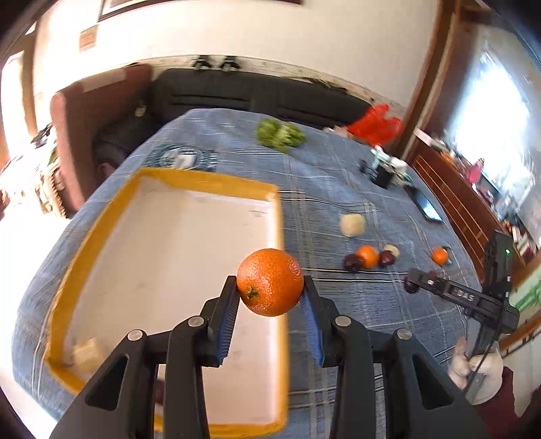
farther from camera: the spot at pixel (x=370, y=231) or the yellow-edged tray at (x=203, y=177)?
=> the spot at pixel (x=370, y=231)
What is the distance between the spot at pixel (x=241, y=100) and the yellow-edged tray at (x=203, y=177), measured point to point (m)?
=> around 1.26 m
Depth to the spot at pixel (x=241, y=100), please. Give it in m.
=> around 1.26 m
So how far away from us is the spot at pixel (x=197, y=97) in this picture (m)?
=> around 1.21 m
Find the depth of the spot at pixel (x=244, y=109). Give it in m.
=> around 1.30 m
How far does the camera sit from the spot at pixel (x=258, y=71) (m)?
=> around 1.30 m
